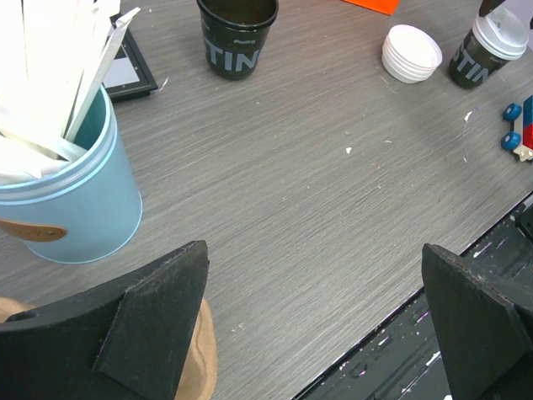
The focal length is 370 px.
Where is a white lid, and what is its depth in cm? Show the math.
Pixel: (413, 44)
Endpoints: (391, 27), (438, 65)
Span in pixels = √((438 − 391)² + (65 − 27)²) = 60 px
True span ≈ 9.1 cm
Distance from the camera = focal length × true span ÷ span in pixels = 370 × 9.1 ÷ 60 = 56.1 cm
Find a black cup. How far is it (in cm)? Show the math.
Pixel: (475, 63)
Endpoints: (456, 50), (488, 77)
Span in pixels = √((488 − 456)² + (77 − 50)²) = 42 px
True span ≈ 6.5 cm
Distance from the camera = focal length × true span ÷ span in pixels = 370 × 6.5 ÷ 42 = 57.3 cm
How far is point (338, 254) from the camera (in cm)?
41.5
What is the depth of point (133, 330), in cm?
8.9
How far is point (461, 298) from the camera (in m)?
0.107
